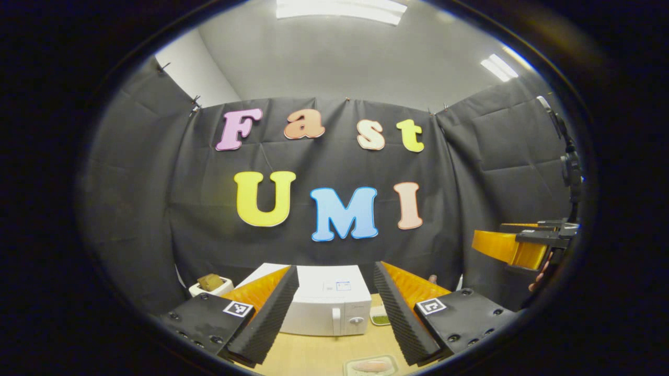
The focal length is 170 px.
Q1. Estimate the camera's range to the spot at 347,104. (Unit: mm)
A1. 1071 mm.

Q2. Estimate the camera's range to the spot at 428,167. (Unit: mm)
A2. 1038 mm.

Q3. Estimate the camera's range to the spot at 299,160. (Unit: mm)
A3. 933 mm.

